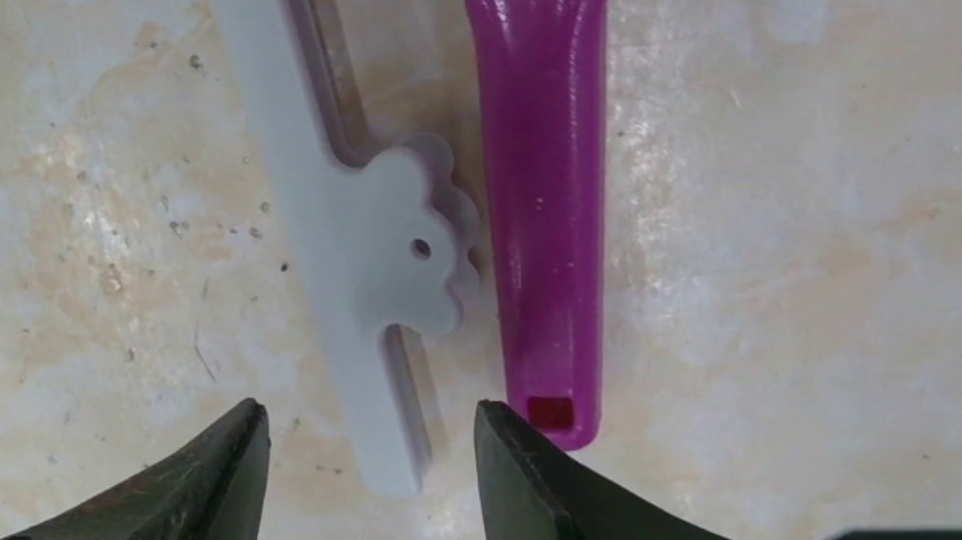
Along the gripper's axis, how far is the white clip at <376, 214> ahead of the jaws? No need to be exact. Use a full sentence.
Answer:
The along-axis distance from the fingertips to the white clip at <376, 214> works out to 4 cm.
